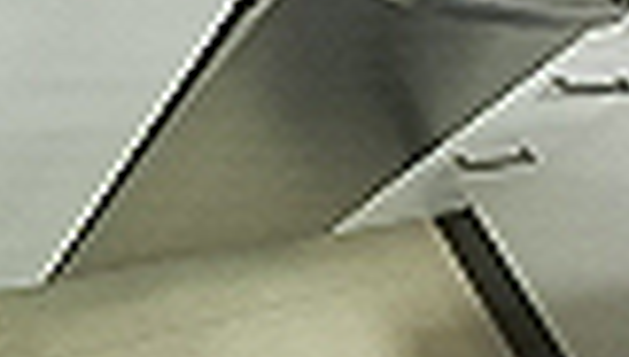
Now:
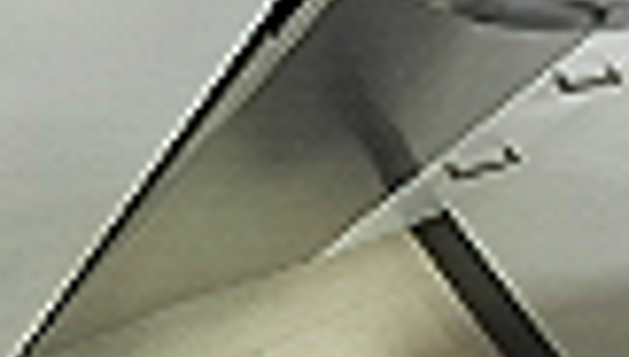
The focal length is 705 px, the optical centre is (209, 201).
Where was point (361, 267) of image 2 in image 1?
[381, 248]
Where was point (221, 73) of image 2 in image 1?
[211, 33]
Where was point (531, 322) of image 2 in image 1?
[539, 316]
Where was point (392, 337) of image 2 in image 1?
[401, 313]
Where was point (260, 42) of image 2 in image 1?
[241, 10]
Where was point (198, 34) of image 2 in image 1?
out of view
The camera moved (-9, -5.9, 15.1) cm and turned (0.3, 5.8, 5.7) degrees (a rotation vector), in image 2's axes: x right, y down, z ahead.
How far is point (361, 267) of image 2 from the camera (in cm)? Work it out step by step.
Match in image 1: (381, 248)
Lens distortion: small
Without the rotation = (381, 248) rotated by (-0.3, -5.8, -5.7) degrees = (311, 237)
Parallax in x = 311 − 361 = -50 px
Pixels from centre = 311 − 209 = 102 px
Depth = (focal length × move right − pixels from centre × move ahead) / parallax = (705 × (-9) − 102 × 15.1) / (-50) = (-6345 − 1540.2) / (-50) = -7885.2 / (-50) = 157.7 cm
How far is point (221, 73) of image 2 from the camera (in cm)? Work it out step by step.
Match in image 1: (211, 33)
Lens distortion: small
Without the rotation = (211, 33) rotated by (-0.3, -5.8, -5.7) degrees = (123, 40)
Parallax in x = 123 − 221 = -98 px
Pixels from centre = 123 − 209 = -86 px
Depth = (focal length × move right − pixels from centre × move ahead) / parallax = (705 × (-9) − (-86) × 15.1) / (-98) = (-6345 − (-1298.6)) / (-98) = -5046.4 / (-98) = 51.5 cm
